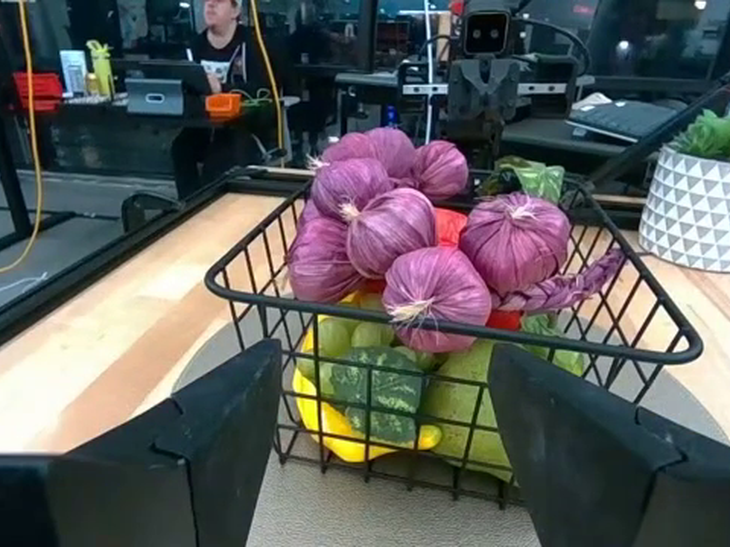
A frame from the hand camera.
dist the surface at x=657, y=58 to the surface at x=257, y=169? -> I get 134.1 in.
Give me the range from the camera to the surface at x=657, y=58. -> Depth: 128.4 in.
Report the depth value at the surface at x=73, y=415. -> Around 12.9 in.
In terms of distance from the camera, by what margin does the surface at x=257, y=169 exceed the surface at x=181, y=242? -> Approximately 9.3 in.
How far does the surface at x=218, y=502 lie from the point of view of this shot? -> 2.7 in or so.
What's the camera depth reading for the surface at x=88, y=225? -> I'd estimate 121.0 in.
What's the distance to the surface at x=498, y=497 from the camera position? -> I'd estimate 11.4 in.
